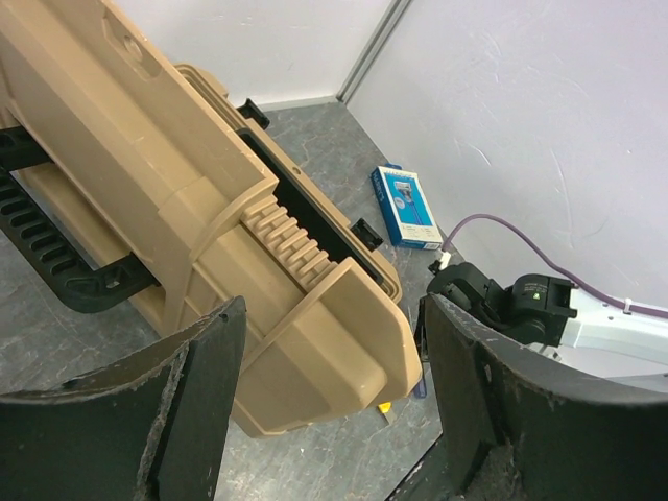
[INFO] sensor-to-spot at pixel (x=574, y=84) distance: 0.712 meters
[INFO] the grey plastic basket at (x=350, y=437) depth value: not in frame
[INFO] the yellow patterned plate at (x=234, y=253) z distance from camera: yellow patterned plate not found
